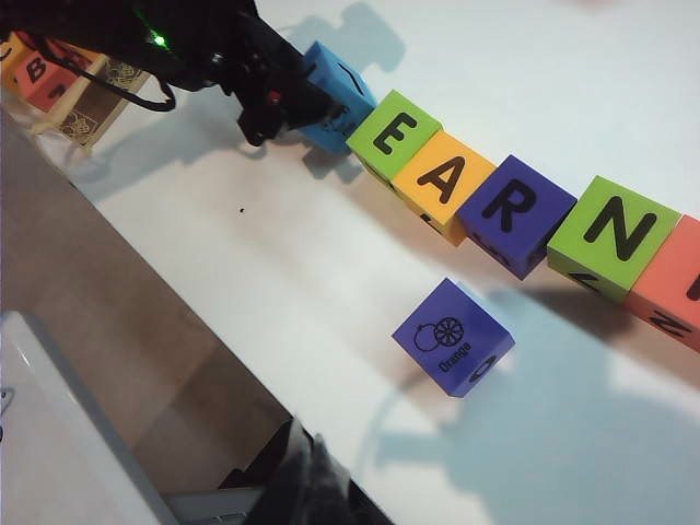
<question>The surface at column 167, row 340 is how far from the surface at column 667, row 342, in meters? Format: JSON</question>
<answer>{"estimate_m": 1.439}</answer>
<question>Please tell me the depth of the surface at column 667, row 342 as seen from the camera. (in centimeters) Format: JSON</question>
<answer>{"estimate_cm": 31.1}</answer>
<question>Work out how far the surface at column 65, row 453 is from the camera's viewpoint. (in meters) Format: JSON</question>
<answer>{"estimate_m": 0.467}</answer>
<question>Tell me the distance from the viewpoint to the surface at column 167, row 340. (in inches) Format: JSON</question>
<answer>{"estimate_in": 59.6}</answer>
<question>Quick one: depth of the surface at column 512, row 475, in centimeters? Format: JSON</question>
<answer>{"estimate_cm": 32.3}</answer>
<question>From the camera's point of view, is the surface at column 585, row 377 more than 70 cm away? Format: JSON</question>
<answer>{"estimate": false}</answer>
